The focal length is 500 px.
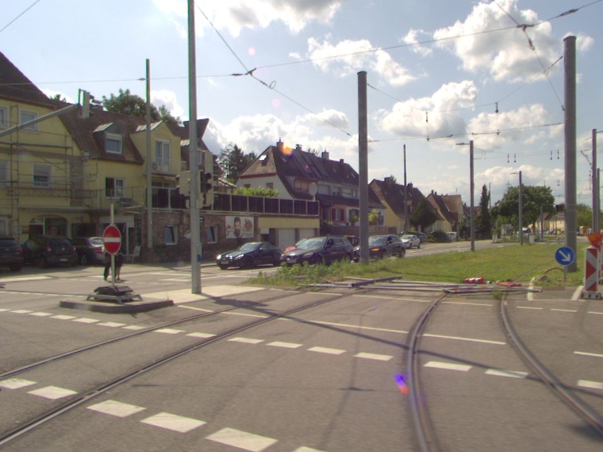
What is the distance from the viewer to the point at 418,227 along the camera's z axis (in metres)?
78.8

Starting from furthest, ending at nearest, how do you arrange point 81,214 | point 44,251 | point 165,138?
point 165,138 → point 81,214 → point 44,251

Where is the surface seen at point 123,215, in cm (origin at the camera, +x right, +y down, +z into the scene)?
(-1067, -61, 3124)

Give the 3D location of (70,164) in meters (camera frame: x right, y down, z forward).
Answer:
(-14.05, -3.62, 31.93)

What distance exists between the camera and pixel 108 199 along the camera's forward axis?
34.0 meters

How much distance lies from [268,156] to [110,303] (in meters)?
46.0

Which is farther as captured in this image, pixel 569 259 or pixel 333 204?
pixel 333 204

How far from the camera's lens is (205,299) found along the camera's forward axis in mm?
12171

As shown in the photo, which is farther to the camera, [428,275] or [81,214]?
[81,214]

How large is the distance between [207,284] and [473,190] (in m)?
29.3

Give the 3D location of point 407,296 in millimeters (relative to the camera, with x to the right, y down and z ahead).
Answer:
(2714, 1729, 12631)

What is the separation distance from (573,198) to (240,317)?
14.6 metres

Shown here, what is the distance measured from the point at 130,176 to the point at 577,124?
1093 inches

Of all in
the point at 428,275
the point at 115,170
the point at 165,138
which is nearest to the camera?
the point at 428,275

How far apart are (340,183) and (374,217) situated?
674cm

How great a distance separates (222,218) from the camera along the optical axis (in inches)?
1378

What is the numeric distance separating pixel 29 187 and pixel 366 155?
65.2 ft

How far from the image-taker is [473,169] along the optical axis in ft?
130

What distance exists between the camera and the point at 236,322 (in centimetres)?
897

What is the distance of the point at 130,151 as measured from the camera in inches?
1404

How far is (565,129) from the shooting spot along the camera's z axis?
18.5 metres

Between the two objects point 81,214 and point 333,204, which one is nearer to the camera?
point 81,214

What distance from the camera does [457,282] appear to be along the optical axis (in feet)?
54.7
